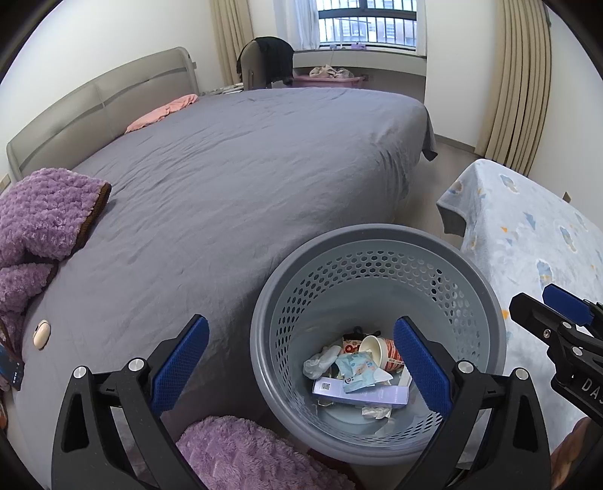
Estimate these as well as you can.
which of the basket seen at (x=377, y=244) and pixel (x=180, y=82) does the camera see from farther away pixel (x=180, y=82)
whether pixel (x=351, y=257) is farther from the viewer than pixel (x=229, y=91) nope
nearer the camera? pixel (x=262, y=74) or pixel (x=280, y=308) pixel (x=280, y=308)
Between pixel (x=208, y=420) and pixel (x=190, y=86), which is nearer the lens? pixel (x=208, y=420)
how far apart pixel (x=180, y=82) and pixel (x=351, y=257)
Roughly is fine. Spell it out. ninety inches
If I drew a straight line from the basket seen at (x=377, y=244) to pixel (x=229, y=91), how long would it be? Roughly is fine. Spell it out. eighty inches
